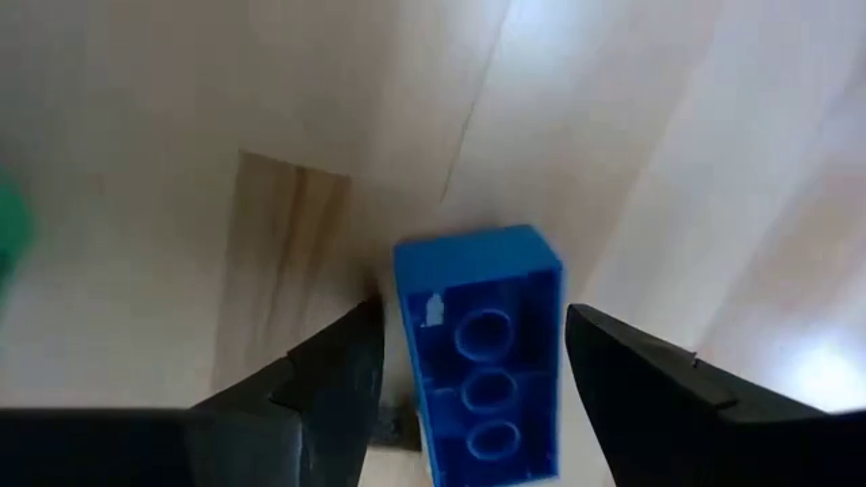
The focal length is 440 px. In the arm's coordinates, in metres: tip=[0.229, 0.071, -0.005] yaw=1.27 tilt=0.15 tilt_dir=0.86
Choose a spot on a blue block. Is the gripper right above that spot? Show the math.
Blue block: pixel (481, 352)
Spot straight below the gripper: (482, 321)
Offset right in the picture ≈ -0.005 m
Offset up in the picture ≈ 0.005 m, after correcting for the viewing angle (in raw pixels, the point is below the landing spot)
Picture right, in the arm's axes = (cos(yaw), sin(yaw)) = (cos(1.27), sin(1.27)) = (0.296, 0.955)
Picture up, in the arm's axes = (-sin(yaw), cos(yaw)) = (-0.955, 0.296)
Move = offset right · picture right + offset up · picture up = -0.005 · (0.296, 0.955) + 0.005 · (-0.955, 0.296) = (-0.006, -0.003) m
Goal = tip + move = (0.229, 0.071) + (-0.006, -0.003) = (0.223, 0.068) m
Distance to move = √((-0.006)² + (-0.003)²) = 0.007 m
Lined up (within 0.02 m)? 0.007 < 0.02, so yes
